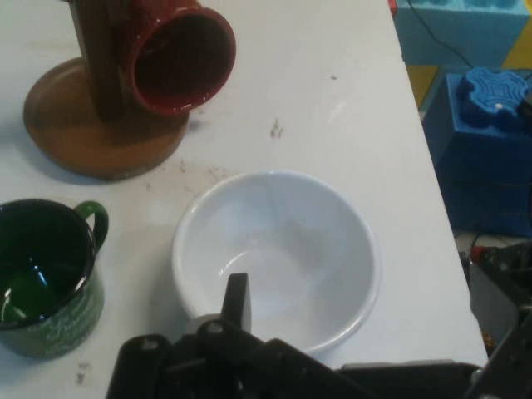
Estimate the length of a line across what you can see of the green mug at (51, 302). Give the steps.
Actual span ≈ 10.7 cm
Edge pixels: (51, 201), (51, 357)
Span in the image = 357 - 201 = 156 px
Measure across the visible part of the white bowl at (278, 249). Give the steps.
Actual span ≈ 13.9 cm
Edge pixels: (178, 226), (377, 284)
Span in the image = √((377 - 178)² + (284 - 226)²) = 207 px
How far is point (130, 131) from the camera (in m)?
0.472
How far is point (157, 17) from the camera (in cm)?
38.9
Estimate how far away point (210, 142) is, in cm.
49.0
